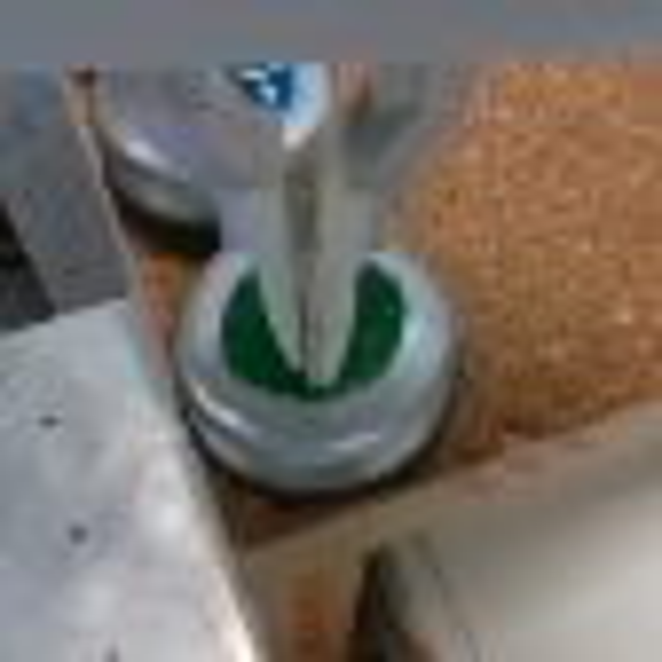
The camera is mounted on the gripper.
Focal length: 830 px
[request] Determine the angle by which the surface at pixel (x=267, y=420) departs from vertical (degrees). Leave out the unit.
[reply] 62
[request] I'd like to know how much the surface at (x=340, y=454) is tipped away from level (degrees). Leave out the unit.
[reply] 58
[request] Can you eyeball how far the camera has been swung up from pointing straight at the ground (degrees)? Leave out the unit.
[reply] 30
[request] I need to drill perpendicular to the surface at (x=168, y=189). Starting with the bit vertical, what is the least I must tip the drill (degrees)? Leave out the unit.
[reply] 82
